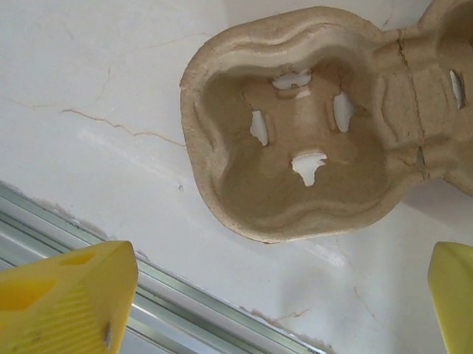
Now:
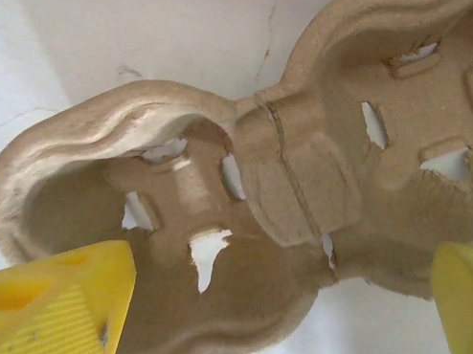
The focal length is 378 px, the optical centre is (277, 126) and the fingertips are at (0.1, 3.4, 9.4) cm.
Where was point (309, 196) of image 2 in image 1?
[421, 106]
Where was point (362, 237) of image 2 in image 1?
[447, 153]
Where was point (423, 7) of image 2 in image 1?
out of view
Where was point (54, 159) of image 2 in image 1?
[240, 54]
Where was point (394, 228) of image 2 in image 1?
[466, 159]
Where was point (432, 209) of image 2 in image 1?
out of view
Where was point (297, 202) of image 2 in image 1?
[412, 108]
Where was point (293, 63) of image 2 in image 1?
[430, 11]
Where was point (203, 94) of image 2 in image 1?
[365, 21]
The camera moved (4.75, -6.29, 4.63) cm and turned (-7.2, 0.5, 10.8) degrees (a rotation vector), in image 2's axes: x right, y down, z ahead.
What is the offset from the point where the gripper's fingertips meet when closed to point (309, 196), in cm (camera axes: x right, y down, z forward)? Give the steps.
Match in image 1: (421, 106)
Lens distortion: small
With the camera's turn undone = (421, 106) rotated by (7.2, -0.5, -10.8) degrees = (409, 31)
Disparity in y = 31 - 196 = -165 px
Pixels from centre = 31 - 126 = -95 px
Depth = (focal length · move down - pixels from centre · move ahead) / disparity = (378 · (-6.29) - (-95) · 4.63) / (-165) = (-2377.62 - (-439.85)) / (-165) = -1937.77 / (-165) = 11.7 cm
Right of the camera = (x - centre x) · depth / focal length = (309 - 277) · 11.7 / 378 = 1.0 cm
Down from the camera = (y - centre y) · depth / focal length = (196 - 126) · 11.7 / 378 = 2.2 cm
Offset = (right, down, depth) - fingertips = (1.0, 2.2, 11.7) - (0.1, 3.4, 9.4) = (0.9, -1.2, 2.3) cm
If I closed now, would that point be between the fingertips? no
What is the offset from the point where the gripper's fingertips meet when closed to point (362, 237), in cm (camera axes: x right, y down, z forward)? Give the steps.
Match in image 1: (447, 153)
Lens distortion: small
With the camera's turn undone = (447, 153) rotated by (7.2, -0.5, -10.8) degrees = (441, 74)
Disparity in y = 74 - 237 = -163 px
Pixels from centre = 74 - 126 = -52 px
Depth = (focal length · move down - pixels from centre · move ahead) / disparity = (378 · (-6.29) - (-52) · 4.63) / (-163) = (-2377.62 - (-240.76)) / (-163) = -2136.86 / (-163) = 13.1 cm
Right of the camera = (x - centre x) · depth / focal length = (362 - 277) · 13.1 / 378 = 2.9 cm
Down from the camera = (y - centre y) · depth / focal length = (237 - 126) · 13.1 / 378 = 3.8 cm
Offset = (right, down, depth) - fingertips = (2.9, 3.8, 13.1) - (0.1, 3.4, 9.4) = (2.8, 0.4, 3.7) cm
If I closed now, would that point be between the fingertips? no
